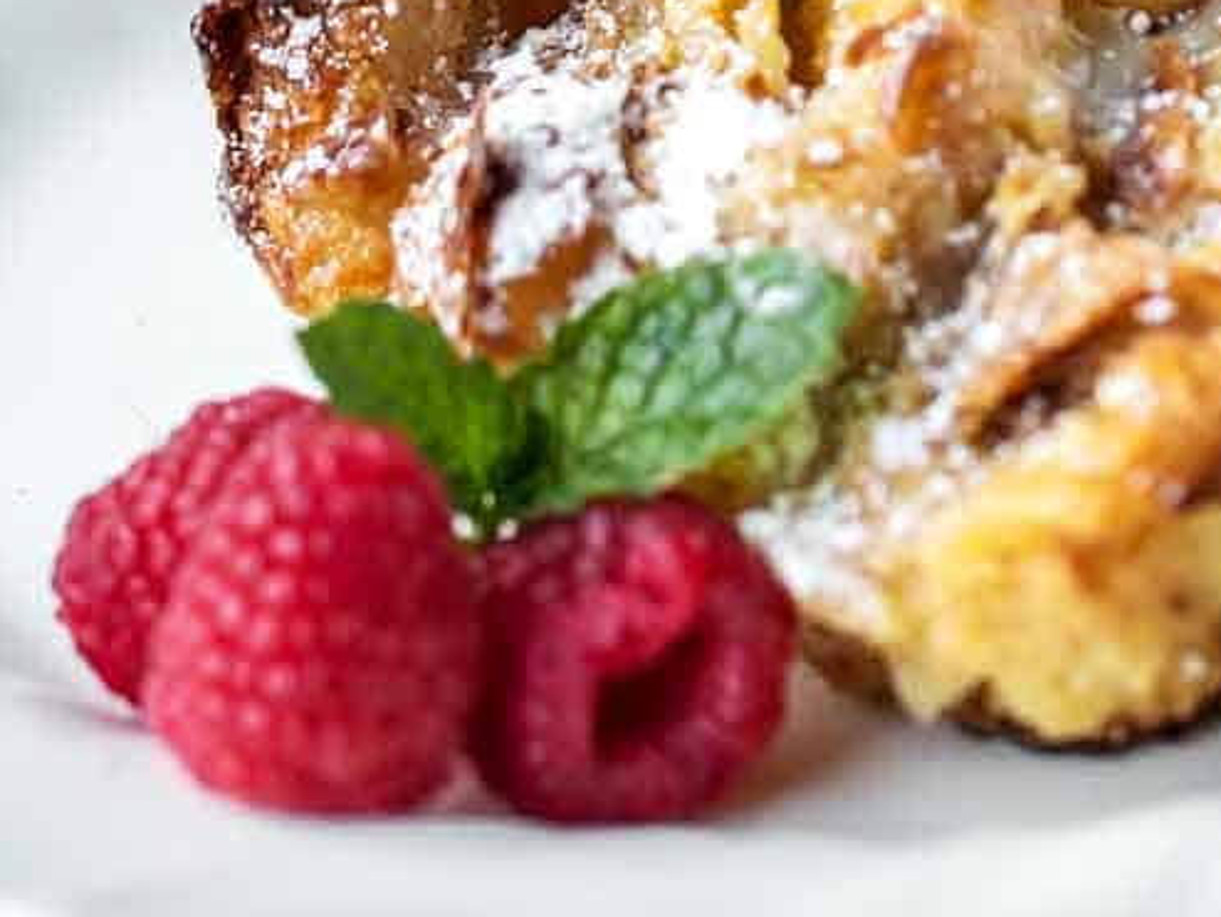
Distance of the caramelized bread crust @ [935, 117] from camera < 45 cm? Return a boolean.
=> False
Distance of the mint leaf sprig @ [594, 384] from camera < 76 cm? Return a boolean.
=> True
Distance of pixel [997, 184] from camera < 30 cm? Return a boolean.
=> False
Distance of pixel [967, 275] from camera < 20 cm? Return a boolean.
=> False
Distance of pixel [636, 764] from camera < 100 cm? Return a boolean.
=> True
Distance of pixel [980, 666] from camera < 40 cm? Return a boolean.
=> False
